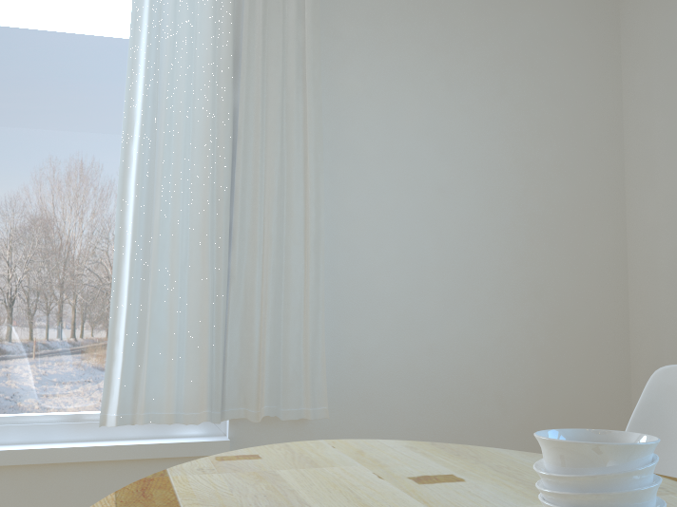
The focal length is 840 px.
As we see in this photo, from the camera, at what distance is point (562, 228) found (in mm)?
3537

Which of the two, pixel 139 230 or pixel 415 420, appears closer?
pixel 139 230

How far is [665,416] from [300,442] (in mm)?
870

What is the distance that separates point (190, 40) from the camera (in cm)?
307

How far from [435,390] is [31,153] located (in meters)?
1.76

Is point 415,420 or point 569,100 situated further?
point 569,100

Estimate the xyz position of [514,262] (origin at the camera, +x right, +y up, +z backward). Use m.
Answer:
(0.73, -0.04, -3.47)

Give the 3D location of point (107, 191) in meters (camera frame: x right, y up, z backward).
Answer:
(-0.85, 0.23, -3.15)

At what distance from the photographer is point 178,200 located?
302cm

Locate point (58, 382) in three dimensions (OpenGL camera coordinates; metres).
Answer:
(-0.98, -0.45, -3.08)

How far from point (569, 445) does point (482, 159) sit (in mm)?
2553

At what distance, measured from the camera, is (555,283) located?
3.52 meters

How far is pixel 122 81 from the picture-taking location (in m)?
3.17

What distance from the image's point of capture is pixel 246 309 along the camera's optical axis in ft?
10.1

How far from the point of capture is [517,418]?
11.3ft

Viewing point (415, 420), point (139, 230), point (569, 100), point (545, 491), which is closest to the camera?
point (545, 491)

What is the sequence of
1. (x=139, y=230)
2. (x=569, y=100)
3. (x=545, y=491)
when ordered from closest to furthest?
(x=545, y=491) < (x=139, y=230) < (x=569, y=100)

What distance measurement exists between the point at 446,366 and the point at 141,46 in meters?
1.69

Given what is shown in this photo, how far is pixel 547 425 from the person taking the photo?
347 cm

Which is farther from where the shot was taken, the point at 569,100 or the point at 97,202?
the point at 569,100

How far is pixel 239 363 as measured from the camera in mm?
3071

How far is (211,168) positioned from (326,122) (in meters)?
0.52

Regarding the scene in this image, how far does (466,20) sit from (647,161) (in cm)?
97
